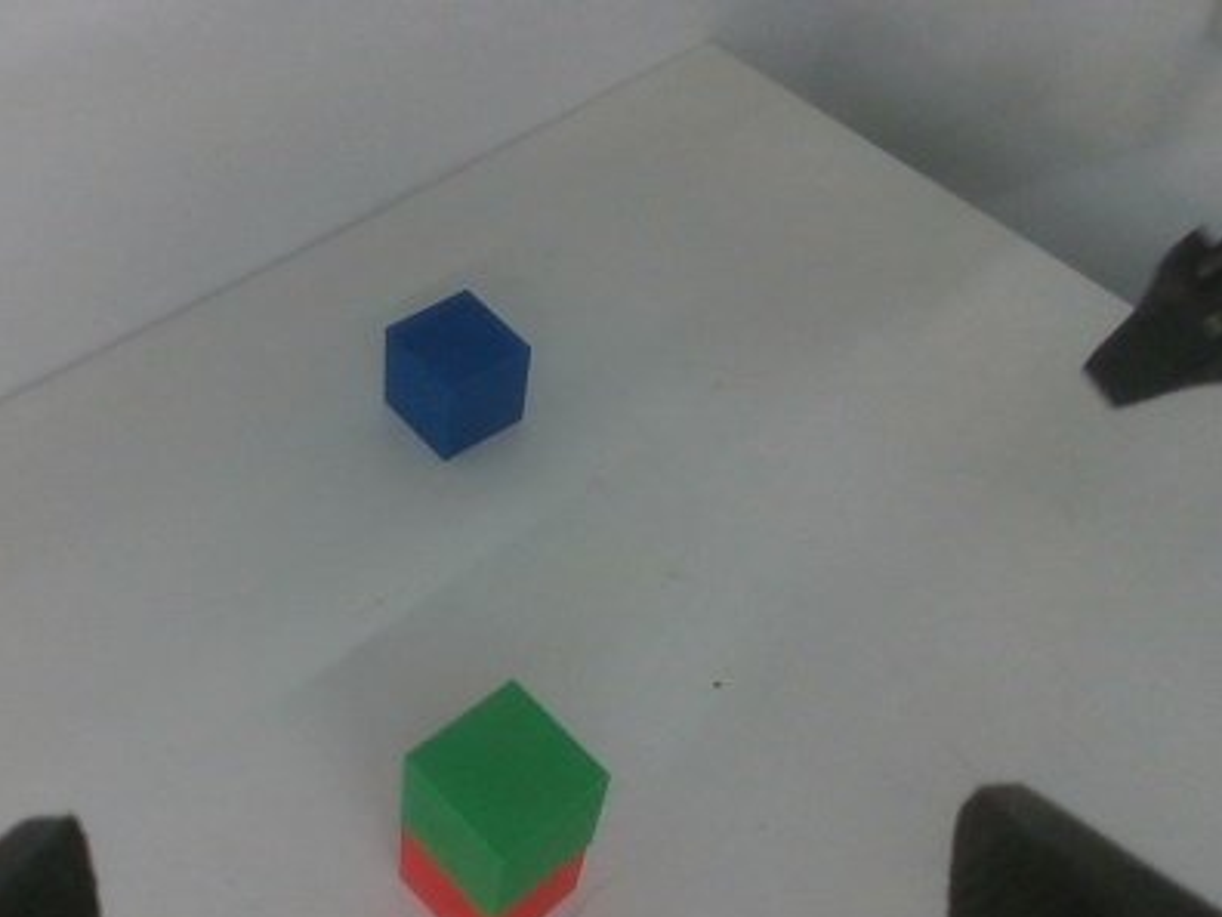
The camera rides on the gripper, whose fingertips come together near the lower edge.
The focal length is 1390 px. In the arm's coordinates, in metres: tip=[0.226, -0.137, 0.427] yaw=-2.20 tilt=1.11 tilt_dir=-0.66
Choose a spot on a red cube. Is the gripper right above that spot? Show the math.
Red cube: pixel (445, 900)
Going straight down, the gripper lands: below the image
Gap right in the image ≈ -0.011 m
Gap up in the image ≈ 0.200 m
Image right, in the arm's axes = (cos(yaw), sin(yaw)) = (cos(-2.20), sin(-2.20)) = (-0.589, -0.808)
Image up, in the arm's axes = (-sin(yaw), cos(yaw)) = (0.808, -0.589)
Move = gap right × image right + gap up × image up = -0.011 × (-0.589, -0.808) + 0.200 × (0.808, -0.589) = (0.168, -0.109) m
Target = tip + move = (0.226, -0.137) + (0.168, -0.109) = (0.394, -0.246) m
Distance to move = √(0.168² + (-0.109)²) = 0.200 m
Lined up (within 0.02 m)? 0.200 ≥ 0.02, so no
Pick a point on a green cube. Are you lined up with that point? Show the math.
Green cube: pixel (510, 770)
Going straight down, the gripper lands: below the image
Gap right in the image ≈ 0.013 m
Gap up in the image ≈ 0.208 m
Image right, in the arm's axes = (cos(yaw), sin(yaw)) = (cos(-2.20), sin(-2.20)) = (-0.589, -0.808)
Image up, in the arm's axes = (-sin(yaw), cos(yaw)) = (0.808, -0.589)
Move = gap right × image right + gap up × image up = 0.013 × (-0.589, -0.808) + 0.208 × (0.808, -0.589) = (0.160, -0.133) m
Target = tip + move = (0.226, -0.137) + (0.160, -0.133) = (0.386, -0.270) m
Distance to move = √(0.160² + (-0.133)²) = 0.208 m
Lined up (within 0.02 m)? 0.208 ≥ 0.02, so no
